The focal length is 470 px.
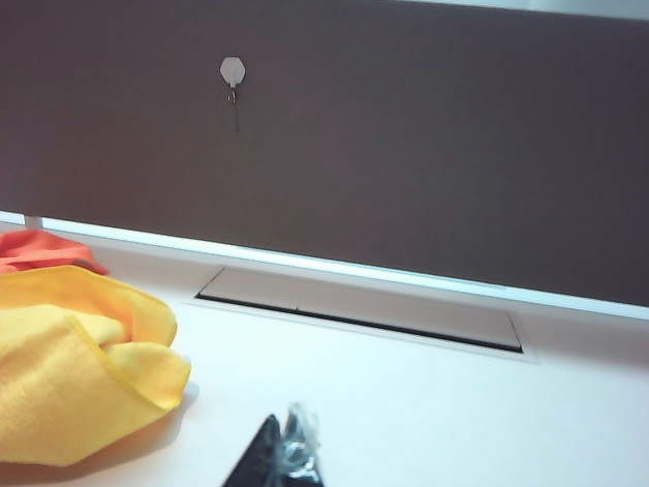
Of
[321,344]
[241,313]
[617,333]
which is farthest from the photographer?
[617,333]

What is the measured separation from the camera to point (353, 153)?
1.918 ft

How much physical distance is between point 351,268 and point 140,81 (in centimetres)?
36.6

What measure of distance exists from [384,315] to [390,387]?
131 millimetres

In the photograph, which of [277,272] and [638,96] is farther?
[277,272]

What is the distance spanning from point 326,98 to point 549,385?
39.4 centimetres

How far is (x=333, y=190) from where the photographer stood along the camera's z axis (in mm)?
606

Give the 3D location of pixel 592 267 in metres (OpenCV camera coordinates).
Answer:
(0.333, 0.030, 0.585)

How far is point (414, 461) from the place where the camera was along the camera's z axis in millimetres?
346

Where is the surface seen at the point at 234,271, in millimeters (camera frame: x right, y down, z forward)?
(-121, 37, 629)

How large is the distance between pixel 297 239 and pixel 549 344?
13.02 inches

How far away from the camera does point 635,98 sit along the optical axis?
51.1cm

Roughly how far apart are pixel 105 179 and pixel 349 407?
1.552 feet

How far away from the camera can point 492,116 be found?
0.542 meters

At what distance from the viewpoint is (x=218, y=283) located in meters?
0.588

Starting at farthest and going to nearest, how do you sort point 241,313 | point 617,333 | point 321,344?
point 617,333 → point 241,313 → point 321,344

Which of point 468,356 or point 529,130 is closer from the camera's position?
point 468,356

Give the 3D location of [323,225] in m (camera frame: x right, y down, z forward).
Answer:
(-0.001, -0.023, 0.624)

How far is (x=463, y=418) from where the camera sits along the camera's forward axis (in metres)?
0.396

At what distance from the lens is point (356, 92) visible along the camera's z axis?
0.559 metres

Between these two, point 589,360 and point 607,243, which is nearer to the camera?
point 589,360

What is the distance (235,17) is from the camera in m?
0.553

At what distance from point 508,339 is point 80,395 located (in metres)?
0.423
